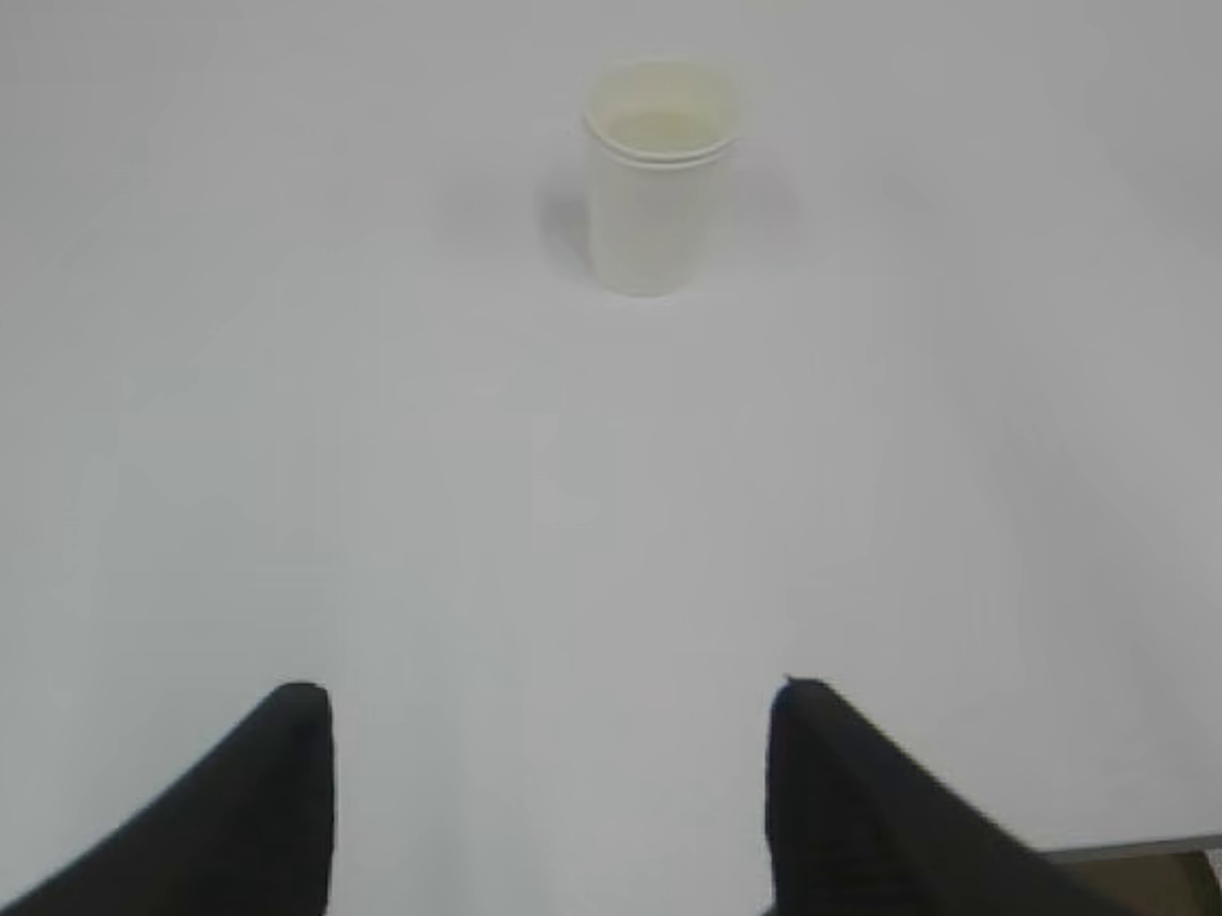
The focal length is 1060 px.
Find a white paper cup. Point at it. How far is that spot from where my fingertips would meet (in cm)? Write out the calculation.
Where the fingertips would meet: at (552, 761), depth ~ 12.0 cm
White paper cup: at (658, 117), depth ~ 47.5 cm
Forward = object depth - fingertip depth = 47.5 - 12.0 = 35.5 cm
Right of the fingertips ~ 5.4 cm
Down from the fingertips ~ -19.5 cm
Total distance = sqrt(forward**2 + right**2 + down**2) = sqrt(35.5**2 + 5.4**2 + (-19.5)**2) = 40.9 cm
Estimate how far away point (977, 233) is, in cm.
52.9
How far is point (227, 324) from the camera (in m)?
0.478
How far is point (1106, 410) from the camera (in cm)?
45.6
